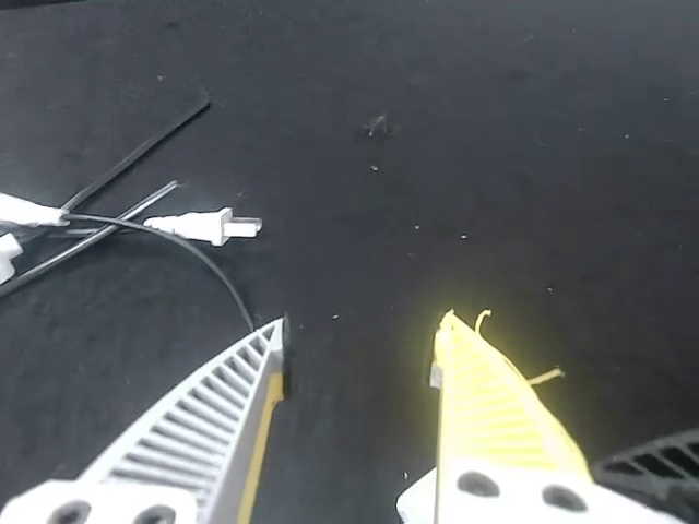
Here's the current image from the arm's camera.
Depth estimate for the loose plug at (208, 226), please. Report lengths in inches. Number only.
9.0
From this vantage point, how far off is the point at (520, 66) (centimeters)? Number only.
31.9
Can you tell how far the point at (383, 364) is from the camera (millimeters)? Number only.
207
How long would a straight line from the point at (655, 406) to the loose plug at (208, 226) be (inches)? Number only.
7.9
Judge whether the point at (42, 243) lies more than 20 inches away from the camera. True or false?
false
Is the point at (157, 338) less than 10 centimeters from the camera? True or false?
false
